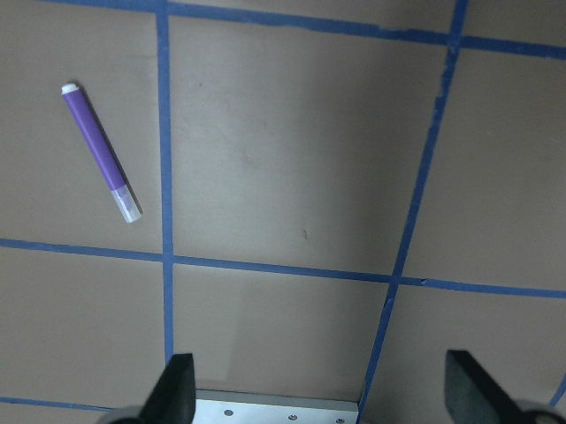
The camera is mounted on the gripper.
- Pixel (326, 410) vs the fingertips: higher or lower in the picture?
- Lower
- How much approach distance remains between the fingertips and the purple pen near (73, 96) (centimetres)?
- Approx. 20.3 centimetres
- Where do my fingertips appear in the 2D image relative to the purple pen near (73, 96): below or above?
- Below
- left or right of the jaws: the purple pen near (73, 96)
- Left
